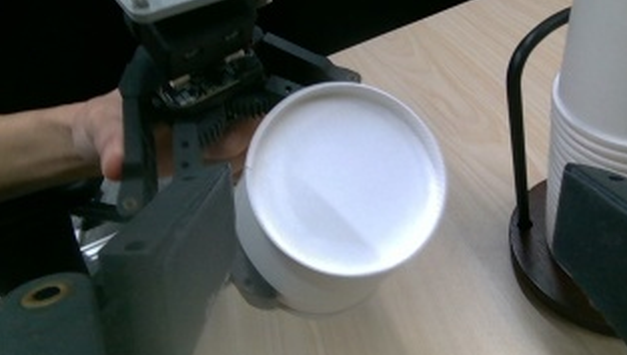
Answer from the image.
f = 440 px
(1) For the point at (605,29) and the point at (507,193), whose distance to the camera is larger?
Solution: point at (507,193)
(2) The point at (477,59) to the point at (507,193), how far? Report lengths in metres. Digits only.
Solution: 0.178
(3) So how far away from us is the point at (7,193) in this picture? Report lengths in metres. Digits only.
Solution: 0.332
